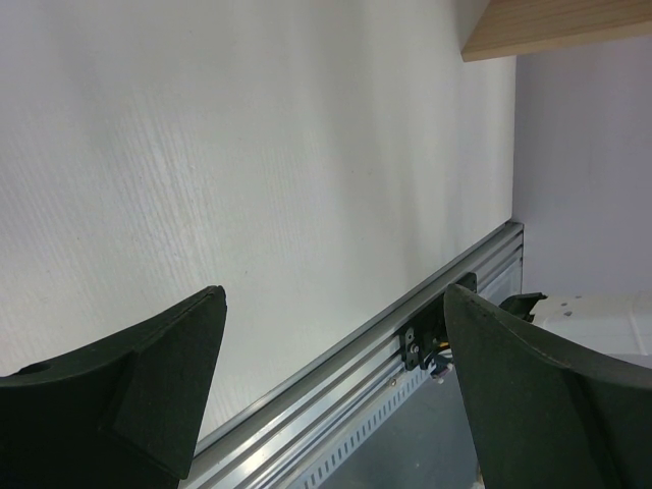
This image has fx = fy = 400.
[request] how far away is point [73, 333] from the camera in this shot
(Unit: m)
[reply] Close to 0.254 m.
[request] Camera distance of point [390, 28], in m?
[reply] It's roughly 0.415 m from the lens.
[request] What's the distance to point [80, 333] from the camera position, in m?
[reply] The depth is 0.257 m.
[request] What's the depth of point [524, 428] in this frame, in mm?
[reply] Close to 84 mm.
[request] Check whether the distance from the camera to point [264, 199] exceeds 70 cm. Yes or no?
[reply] no
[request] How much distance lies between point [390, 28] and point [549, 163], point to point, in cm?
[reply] Around 44.0 cm.
